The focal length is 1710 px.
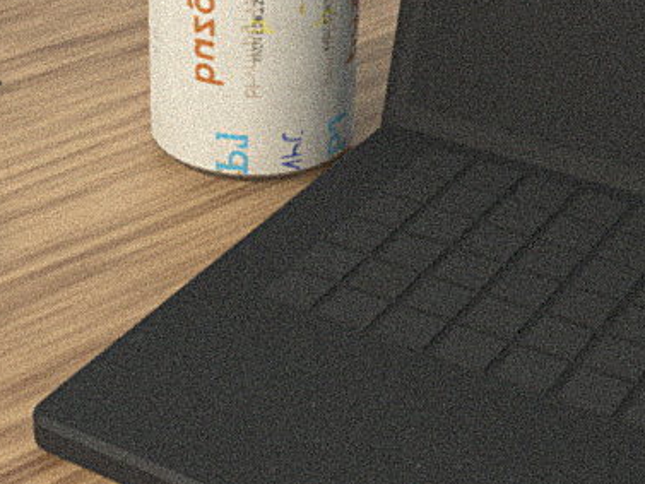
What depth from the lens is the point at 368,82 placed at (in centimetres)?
67.1

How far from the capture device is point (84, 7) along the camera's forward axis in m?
0.726

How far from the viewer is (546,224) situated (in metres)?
0.557

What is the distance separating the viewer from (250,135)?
0.587 metres

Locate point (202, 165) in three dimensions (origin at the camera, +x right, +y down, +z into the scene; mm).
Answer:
(-42, -27, 597)

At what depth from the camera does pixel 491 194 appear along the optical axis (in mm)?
573

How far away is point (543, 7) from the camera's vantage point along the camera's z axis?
1.890 ft

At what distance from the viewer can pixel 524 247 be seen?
545 mm

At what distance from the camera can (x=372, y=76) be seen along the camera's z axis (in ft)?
2.219

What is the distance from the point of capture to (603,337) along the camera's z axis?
0.503 metres
